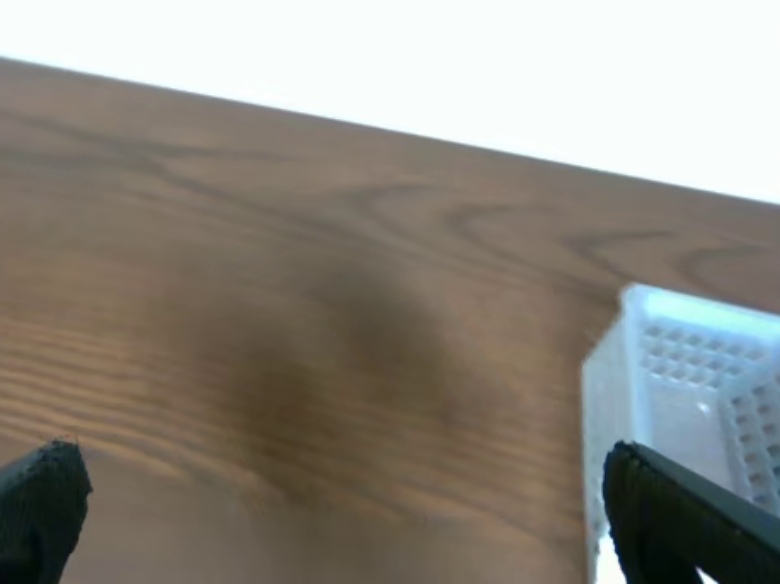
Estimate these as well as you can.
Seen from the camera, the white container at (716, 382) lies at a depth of 387 millimeters.
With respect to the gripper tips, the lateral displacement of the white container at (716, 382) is 266 millimeters to the right.
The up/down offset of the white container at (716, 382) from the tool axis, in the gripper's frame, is 164 millimeters down.
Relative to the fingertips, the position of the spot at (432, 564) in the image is lower.
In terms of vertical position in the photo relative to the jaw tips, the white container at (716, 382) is further up.
